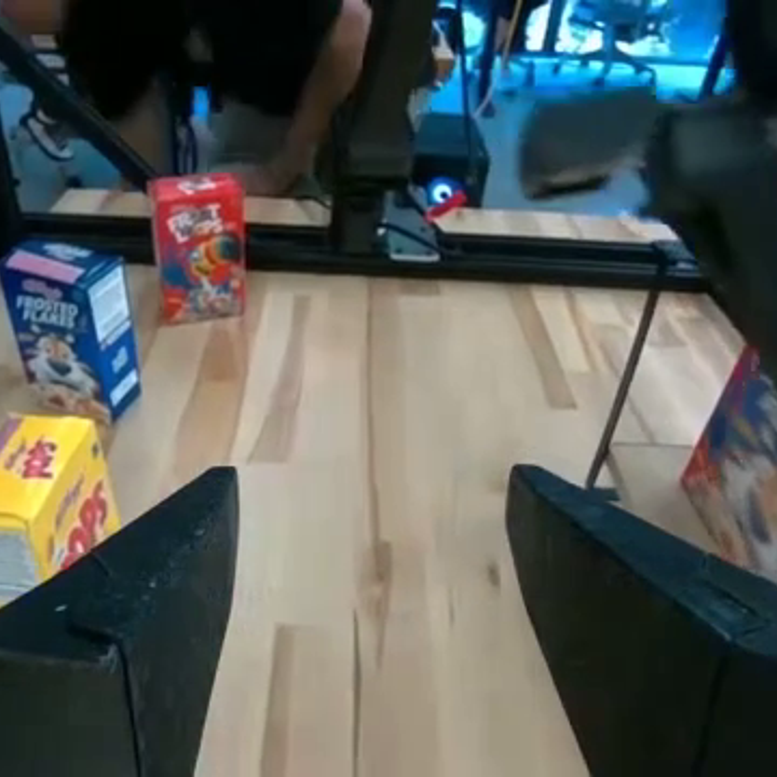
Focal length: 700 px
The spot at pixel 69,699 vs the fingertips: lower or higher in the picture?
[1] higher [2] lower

[2] lower

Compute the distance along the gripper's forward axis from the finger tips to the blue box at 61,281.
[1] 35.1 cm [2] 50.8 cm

[1] 35.1 cm

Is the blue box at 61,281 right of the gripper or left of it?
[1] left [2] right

[1] left

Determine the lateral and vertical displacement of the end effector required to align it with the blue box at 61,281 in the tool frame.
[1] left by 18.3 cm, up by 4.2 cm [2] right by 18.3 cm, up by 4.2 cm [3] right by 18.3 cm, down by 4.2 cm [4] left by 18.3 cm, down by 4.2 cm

[4] left by 18.3 cm, down by 4.2 cm

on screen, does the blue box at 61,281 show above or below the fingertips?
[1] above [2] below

[1] above

